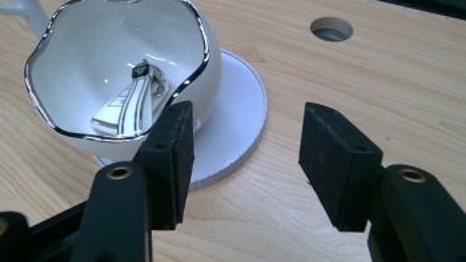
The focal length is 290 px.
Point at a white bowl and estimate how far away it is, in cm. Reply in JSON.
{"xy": [100, 93], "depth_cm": 25.5}
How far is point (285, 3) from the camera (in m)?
0.384
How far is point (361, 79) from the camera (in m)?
0.292
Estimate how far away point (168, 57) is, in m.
0.252
